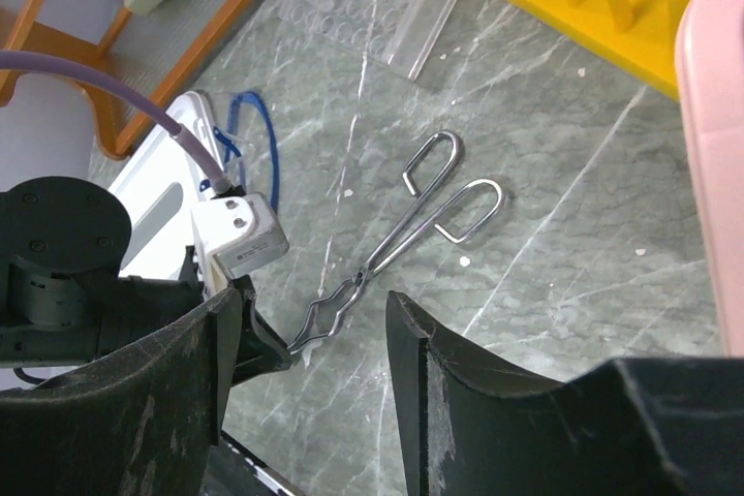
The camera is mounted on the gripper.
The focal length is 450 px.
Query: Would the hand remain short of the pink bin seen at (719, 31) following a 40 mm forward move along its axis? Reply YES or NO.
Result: NO
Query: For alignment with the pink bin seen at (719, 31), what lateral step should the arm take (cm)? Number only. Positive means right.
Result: 10.1
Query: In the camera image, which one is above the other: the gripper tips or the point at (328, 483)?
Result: the gripper tips
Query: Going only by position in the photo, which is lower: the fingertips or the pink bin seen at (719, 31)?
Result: the fingertips
